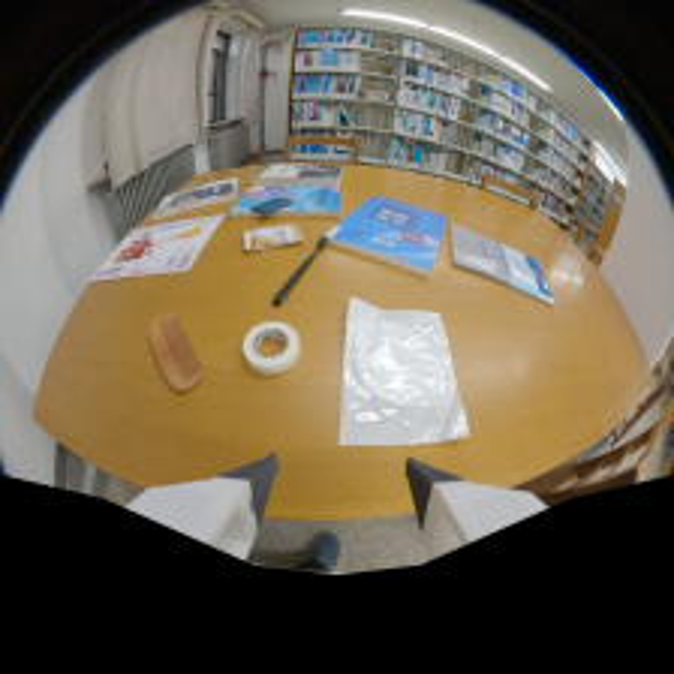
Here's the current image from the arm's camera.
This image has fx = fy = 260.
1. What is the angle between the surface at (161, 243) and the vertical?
90°
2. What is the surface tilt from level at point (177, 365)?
6°
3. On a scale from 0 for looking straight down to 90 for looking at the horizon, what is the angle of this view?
39°
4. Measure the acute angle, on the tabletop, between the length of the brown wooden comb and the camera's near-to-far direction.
45°
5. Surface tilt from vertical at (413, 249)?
89°
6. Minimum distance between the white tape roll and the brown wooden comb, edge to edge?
5.4 cm
